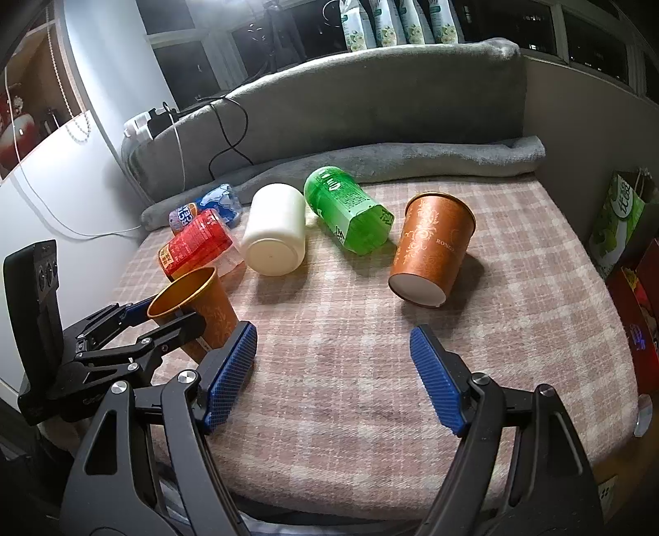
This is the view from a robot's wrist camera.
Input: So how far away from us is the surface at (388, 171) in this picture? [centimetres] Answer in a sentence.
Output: From where the picture was taken, the surface at (388, 171) is about 35.1 cm away.
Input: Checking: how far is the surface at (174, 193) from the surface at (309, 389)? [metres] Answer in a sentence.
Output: The vector from the surface at (174, 193) to the surface at (309, 389) has a length of 0.551 m.
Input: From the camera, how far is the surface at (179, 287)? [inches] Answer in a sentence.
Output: The distance from the camera to the surface at (179, 287) is 7.8 in.
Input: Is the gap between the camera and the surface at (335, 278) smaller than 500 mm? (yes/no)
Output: yes
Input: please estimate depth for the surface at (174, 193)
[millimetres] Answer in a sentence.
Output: Relative to the camera, the surface at (174, 193) sits at a depth of 513 mm.
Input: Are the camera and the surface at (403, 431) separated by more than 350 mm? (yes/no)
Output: no
